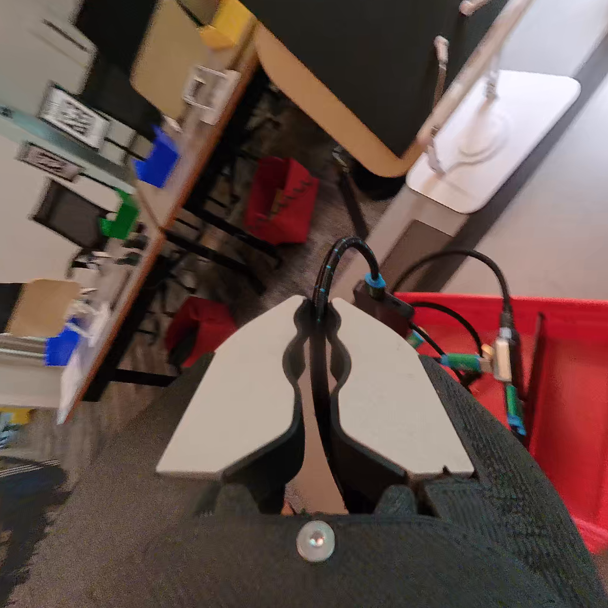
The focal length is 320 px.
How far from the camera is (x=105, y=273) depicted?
196.8cm

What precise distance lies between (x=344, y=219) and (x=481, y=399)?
4.801ft

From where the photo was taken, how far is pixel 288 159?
1.833 meters

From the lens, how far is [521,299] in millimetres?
328

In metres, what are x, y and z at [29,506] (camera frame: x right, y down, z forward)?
(-2.150, 1.605, 2.511)

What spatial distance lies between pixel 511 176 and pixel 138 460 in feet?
1.924

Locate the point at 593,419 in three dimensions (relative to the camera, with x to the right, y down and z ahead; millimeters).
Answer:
(319, 127, 327)

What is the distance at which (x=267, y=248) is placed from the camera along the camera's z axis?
2085 mm

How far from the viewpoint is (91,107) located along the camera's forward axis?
6.919ft

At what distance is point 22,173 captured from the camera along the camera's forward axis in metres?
3.479

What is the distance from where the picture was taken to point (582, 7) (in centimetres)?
48.5

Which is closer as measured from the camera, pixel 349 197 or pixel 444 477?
pixel 444 477

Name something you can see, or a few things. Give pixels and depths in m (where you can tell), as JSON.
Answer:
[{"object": "black switch", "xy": [388, 308], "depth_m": 0.232}, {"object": "red bin", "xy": [579, 396], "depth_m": 0.342}, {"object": "silver adapter", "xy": [503, 357], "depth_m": 0.270}, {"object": "black braided HDMI cable", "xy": [343, 247]}, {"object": "blue-collared plug", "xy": [373, 283], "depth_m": 0.217}]

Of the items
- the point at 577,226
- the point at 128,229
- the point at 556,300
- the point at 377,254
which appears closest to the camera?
the point at 556,300

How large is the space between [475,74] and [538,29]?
0.902 feet

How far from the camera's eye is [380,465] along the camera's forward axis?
0.063 meters

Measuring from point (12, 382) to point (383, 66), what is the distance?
17.723 feet

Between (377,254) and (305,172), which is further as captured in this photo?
(305,172)
